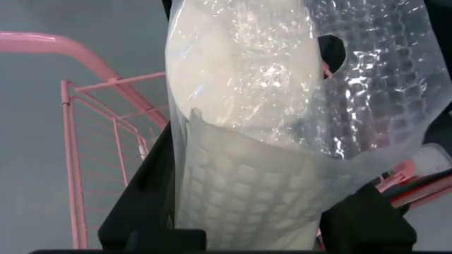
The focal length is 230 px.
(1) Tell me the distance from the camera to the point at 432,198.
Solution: That's 54 centimeters.
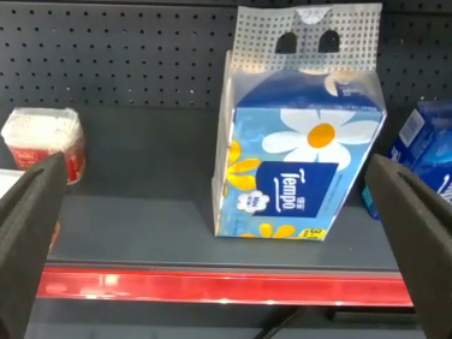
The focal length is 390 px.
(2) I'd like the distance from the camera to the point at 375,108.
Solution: It's roughly 34 centimeters from the lens.
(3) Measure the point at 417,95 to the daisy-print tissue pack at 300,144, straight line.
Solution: About 38 centimeters, straight-line.
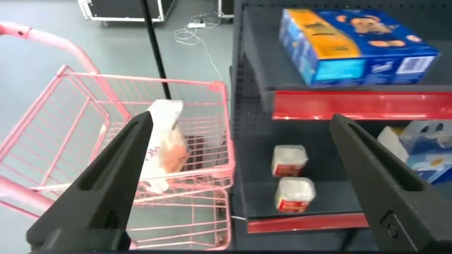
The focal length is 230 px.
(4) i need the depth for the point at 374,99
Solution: The point at 374,99 sits about 30 centimeters away.
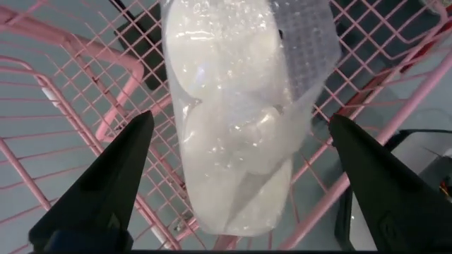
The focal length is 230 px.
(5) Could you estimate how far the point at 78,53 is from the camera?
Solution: Roughly 36 centimeters.
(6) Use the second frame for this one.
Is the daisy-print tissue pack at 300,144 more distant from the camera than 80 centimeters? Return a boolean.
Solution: False
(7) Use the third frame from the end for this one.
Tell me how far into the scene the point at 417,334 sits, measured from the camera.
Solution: About 85 centimeters from the camera.
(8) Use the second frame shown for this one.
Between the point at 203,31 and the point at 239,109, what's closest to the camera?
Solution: Looks like the point at 239,109.
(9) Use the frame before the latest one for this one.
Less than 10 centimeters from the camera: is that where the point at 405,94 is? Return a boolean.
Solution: False
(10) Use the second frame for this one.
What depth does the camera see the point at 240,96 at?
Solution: Maybe 34 centimeters.
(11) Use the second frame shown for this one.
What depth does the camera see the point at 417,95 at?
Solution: I'd estimate 65 centimeters.
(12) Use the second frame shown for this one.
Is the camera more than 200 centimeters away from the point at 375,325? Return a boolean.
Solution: False
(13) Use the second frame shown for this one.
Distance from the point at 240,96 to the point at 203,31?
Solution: About 25 centimeters.
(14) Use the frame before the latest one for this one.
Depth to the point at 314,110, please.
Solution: Depth: 30 centimeters.
